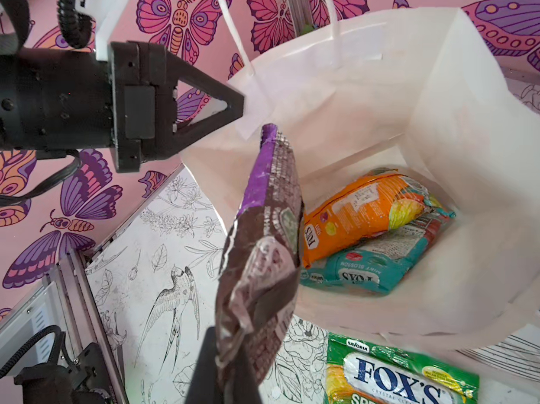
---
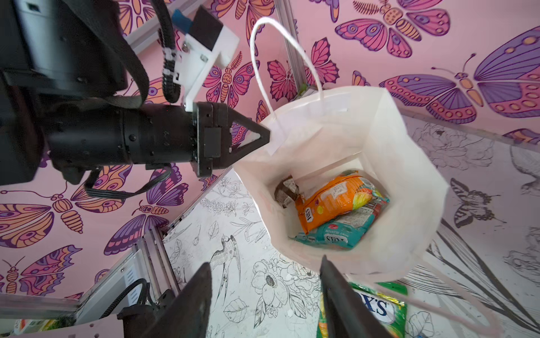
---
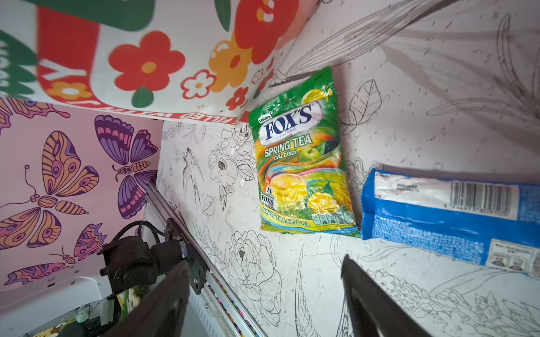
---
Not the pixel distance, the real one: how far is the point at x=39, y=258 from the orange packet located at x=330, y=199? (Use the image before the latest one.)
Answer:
70.4 cm.
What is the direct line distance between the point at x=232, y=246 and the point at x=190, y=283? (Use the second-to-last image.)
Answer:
44.1 cm.
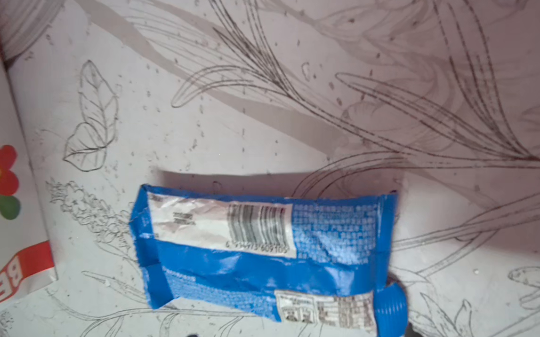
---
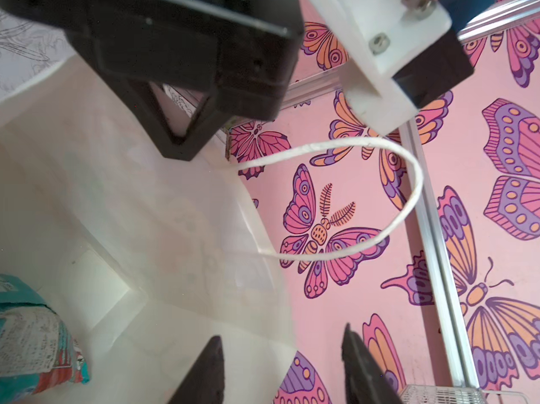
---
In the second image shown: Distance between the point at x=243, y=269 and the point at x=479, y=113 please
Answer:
62.0 cm.
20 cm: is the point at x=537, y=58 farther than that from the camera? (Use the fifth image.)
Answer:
Yes.
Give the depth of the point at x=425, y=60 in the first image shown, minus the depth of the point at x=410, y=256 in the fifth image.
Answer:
-22.5 cm.
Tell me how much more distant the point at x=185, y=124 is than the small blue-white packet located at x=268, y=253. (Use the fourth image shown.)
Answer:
2.4 cm.
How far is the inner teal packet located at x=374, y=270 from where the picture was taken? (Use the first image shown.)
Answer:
30.1 cm.
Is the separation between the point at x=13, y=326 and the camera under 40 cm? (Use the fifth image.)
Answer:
Yes.
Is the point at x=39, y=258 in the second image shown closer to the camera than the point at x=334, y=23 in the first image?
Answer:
No.
